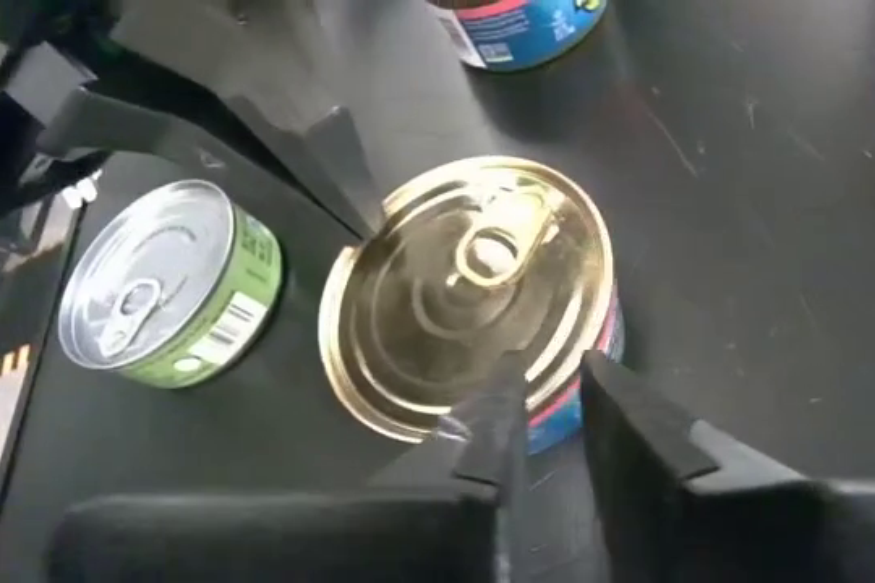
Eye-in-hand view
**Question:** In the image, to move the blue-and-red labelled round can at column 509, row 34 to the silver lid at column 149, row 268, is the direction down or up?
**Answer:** down

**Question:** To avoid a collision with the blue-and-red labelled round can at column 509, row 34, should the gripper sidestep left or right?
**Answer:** right

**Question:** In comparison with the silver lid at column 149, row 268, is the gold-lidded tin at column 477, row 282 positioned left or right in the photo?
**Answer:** right

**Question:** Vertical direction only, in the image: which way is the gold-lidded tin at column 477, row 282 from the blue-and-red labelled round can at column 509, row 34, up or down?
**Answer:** down

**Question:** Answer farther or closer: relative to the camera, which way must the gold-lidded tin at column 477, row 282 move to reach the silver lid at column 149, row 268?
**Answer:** farther

